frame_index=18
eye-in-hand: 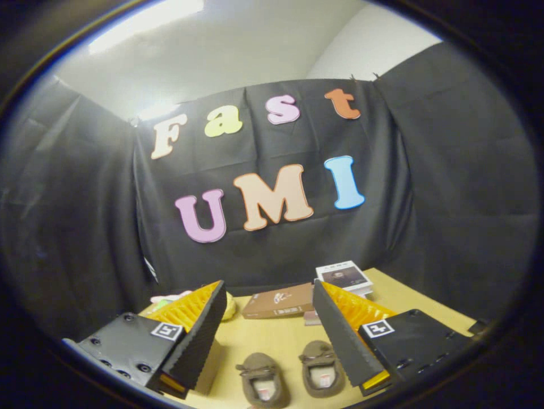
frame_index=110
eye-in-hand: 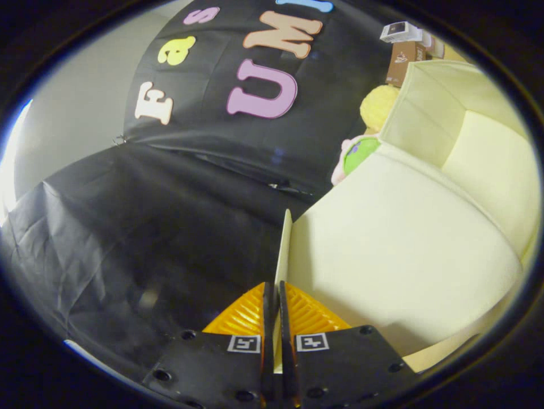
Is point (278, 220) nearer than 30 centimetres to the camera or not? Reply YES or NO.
NO.
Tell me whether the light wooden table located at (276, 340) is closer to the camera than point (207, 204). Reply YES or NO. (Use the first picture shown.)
YES.
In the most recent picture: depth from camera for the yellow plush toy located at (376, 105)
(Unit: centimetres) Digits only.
35
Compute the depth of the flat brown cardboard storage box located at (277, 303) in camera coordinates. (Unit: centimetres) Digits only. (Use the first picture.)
55
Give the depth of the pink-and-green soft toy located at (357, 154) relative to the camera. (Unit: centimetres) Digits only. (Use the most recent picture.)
41
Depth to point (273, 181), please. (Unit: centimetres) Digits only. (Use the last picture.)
92
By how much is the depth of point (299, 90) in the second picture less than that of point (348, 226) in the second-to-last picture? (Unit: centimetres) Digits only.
25
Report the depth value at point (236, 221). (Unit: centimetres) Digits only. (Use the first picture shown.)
93
